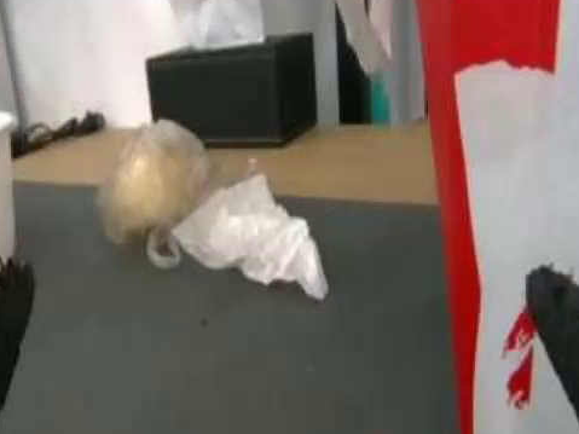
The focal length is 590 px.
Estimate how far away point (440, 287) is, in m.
0.377
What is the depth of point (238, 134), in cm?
77.5
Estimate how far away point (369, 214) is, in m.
0.498
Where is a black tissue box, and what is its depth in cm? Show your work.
Position in the image: (242, 94)
Endpoints: (151, 104), (315, 86)
Size in pixels = √((315 - 151)² + (104 - 86)²) = 165 px
Real size ≈ 22.7 cm
Distance from the camera = focal length × real size / size in pixels = 590 × 22.7 / 165 = 81.2 cm
